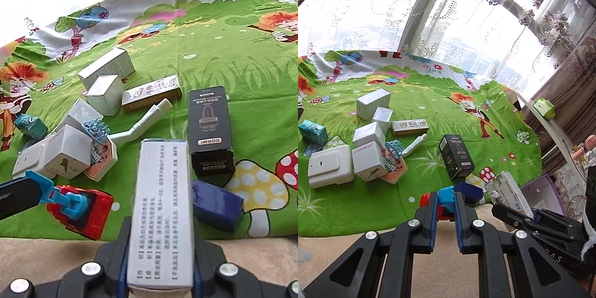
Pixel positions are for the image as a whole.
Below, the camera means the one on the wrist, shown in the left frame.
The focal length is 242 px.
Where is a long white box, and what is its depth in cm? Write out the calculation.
Pixel: (161, 210)
Edge pixels: (131, 218), (193, 221)
Apparent size = √((193 - 131)² + (221 - 218)²) = 62 px
Physical size ≈ 2.4 cm
Depth = focal length · physical size / apparent size = 242 · 2.4 / 62 = 9.4 cm
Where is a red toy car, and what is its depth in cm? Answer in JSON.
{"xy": [83, 212], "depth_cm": 15.1}
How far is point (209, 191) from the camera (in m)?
0.185
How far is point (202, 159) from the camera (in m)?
0.203
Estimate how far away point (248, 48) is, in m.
0.332
